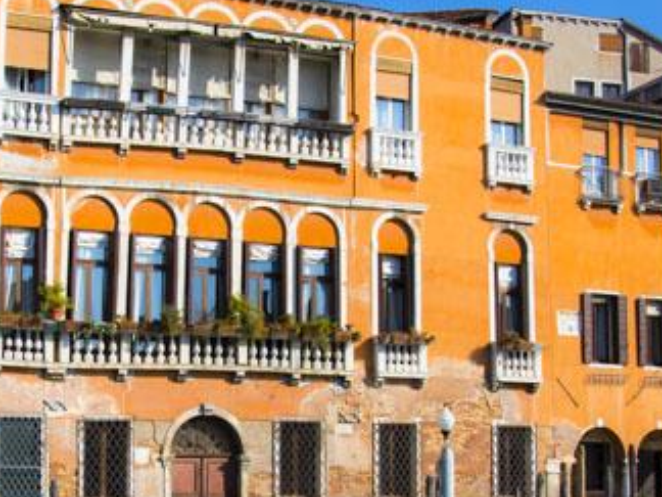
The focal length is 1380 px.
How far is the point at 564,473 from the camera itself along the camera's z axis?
24486 mm

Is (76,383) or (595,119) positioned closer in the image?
(76,383)

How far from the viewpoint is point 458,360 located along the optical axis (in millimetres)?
23885

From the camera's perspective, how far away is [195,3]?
22.8m

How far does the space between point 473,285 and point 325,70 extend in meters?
4.49

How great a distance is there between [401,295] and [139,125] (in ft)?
17.6

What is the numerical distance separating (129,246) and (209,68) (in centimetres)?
356

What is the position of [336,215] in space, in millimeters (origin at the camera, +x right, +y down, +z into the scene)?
(68, -534, 23322)

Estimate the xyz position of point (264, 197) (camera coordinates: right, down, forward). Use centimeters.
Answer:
(-110, -83, 2273)

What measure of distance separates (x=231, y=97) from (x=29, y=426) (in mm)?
6507

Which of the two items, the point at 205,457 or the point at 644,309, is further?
the point at 644,309

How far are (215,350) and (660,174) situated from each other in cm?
982

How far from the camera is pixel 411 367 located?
23250mm

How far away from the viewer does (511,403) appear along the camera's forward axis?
24.2 meters

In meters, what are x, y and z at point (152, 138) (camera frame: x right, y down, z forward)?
(-2.86, -1.75, 22.07)

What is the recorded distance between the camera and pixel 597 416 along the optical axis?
25072 mm

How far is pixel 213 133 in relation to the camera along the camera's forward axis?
2253 cm

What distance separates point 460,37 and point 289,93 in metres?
3.44

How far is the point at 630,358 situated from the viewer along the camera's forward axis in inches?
1010

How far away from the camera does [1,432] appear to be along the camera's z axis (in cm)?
2031
